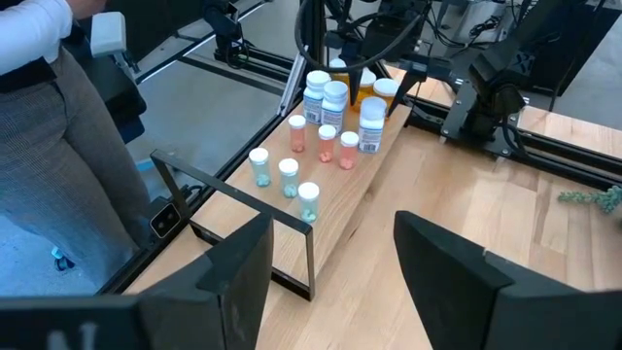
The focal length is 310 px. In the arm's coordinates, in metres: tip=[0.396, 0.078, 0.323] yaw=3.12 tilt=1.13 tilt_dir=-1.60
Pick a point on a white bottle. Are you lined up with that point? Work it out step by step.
White bottle: at (335, 88)
Spot straight below the gripper: below the image
Gap right in the image: about 0.032 m
Gap up in the image: about 0.390 m
Image right, in the arm's axes = (cos(yaw), sin(yaw)) = (cos(3.12), sin(3.12)) = (-1.000, 0.022)
Image up, in the arm's axes = (-sin(yaw), cos(yaw)) = (-0.022, -1.000)
Move = gap right * image right + gap up * image up = 0.032 * (-1.000, 0.022) + 0.390 * (-0.022, -1.000) = (-0.041, -0.389) m
Target = tip + move = (0.396, 0.078) + (-0.041, -0.389) = (0.355, -0.311) m
Length of the move = sqrt((-0.041)^2 + (-0.389)^2) = 0.391 m
Lined up (within 0.02 m)? 0.391 >= 0.02, so no
